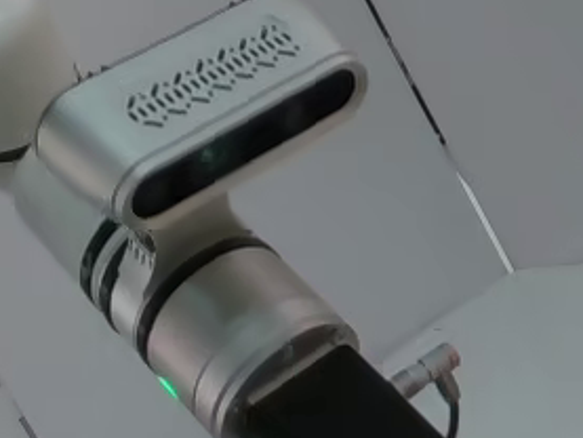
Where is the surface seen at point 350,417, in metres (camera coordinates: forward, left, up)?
(0.402, -0.019, -0.063)

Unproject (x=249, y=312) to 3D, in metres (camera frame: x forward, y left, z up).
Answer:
(0.423, 0.014, -0.031)

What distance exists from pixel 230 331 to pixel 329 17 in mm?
654

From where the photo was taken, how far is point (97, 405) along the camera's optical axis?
974 mm

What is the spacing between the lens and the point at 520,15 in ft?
2.964

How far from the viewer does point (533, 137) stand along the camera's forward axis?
38.13 inches

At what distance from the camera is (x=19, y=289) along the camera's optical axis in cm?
95.6

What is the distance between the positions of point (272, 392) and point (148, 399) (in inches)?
23.13

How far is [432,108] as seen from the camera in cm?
106.3

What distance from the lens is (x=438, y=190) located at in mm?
1077

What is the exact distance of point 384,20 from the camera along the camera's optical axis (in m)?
1.052

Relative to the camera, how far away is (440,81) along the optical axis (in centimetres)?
103.1

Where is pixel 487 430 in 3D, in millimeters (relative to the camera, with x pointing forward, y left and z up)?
(778, -120, -130)

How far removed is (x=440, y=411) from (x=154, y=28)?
1.208 ft

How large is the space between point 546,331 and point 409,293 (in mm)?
188

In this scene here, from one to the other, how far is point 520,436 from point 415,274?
1.113ft

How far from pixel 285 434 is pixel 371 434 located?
0.090 ft

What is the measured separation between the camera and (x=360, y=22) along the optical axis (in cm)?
105.1
